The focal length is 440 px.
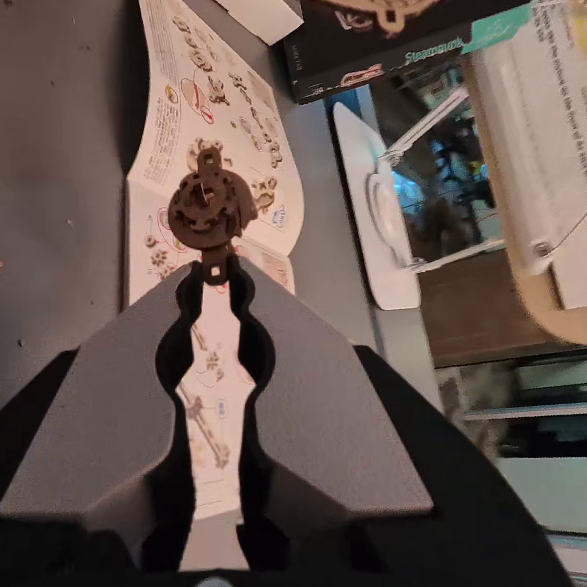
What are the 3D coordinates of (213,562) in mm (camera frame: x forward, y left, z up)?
(191, 37, -122)

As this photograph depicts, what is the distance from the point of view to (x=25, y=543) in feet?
0.18

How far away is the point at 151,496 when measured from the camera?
0.217 feet

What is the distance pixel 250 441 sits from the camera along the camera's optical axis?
74mm

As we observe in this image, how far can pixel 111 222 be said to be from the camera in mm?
184

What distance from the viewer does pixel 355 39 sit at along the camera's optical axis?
35.7cm

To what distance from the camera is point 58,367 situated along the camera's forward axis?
8.3 cm

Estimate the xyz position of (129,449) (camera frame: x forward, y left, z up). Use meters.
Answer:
(0.069, 0.028, -0.026)

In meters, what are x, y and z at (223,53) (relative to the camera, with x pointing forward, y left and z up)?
(0.296, 0.051, 0.163)

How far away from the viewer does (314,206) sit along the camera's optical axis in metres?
0.38

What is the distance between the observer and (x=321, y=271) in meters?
0.36

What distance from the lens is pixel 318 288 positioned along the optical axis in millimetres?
349
